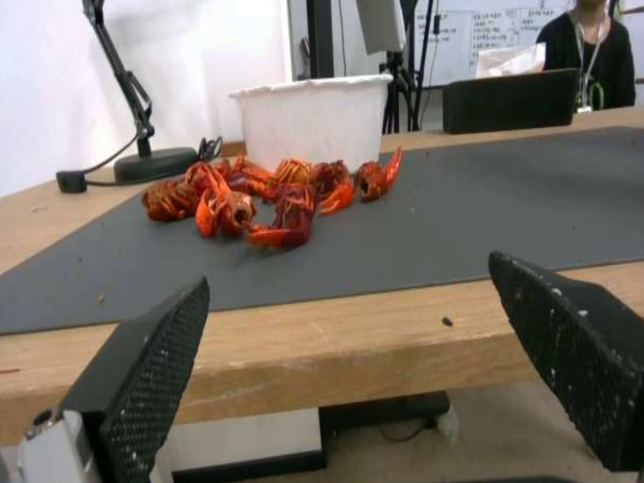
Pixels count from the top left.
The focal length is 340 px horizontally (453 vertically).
How far into the scene is the spot at pixel (553,95), counting from the camera? Roughly is fine.
~645 mm
What's the distance from my viewpoint to the white bowl near (319,118)? Roughly is fine.
~392 mm
closer to camera: the spot at pixel (586,238) or the spot at pixel (527,345)?
the spot at pixel (527,345)
What depth would a depth sensor at the camera report for the spot at pixel (595,16)? Roughly is fine.
~1699 mm
How far is the spot at pixel (238,70) from where the picture was taken? Roughly is fine.
~691 mm
Between the white bowl near (319,118) and the spot at pixel (549,339), how far is it? Roughly is fine.
~334 mm
Tell me whether the spot at pixel (549,339) is closer to the camera than the spot at pixel (7,112). Reply YES or NO.
YES
